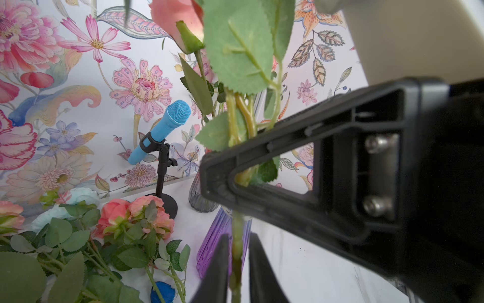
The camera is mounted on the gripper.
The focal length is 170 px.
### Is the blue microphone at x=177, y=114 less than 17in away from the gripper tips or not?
Yes

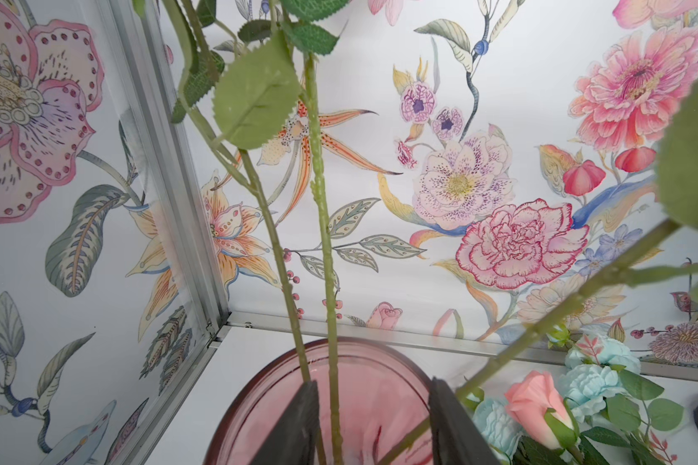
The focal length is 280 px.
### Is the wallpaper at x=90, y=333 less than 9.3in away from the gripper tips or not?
No

